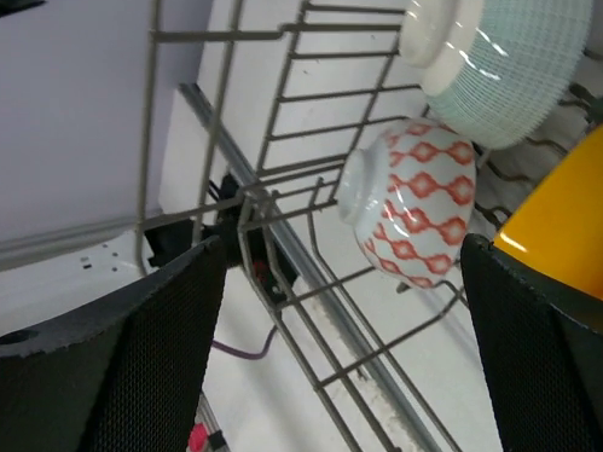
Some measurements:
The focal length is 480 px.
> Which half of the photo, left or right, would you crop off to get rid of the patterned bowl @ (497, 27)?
right
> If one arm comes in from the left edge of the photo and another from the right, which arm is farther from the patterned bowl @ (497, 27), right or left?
left
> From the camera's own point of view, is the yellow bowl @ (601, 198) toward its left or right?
right
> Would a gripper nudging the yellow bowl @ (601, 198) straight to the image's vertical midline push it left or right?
left
